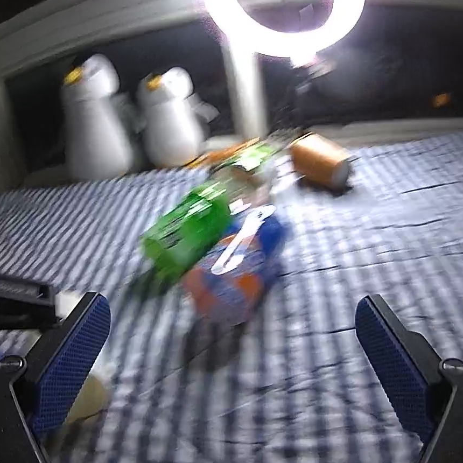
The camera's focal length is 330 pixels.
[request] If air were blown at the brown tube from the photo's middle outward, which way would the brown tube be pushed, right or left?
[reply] right
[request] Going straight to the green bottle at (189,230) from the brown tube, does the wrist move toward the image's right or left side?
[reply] left
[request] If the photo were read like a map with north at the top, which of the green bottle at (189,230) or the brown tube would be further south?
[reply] the green bottle
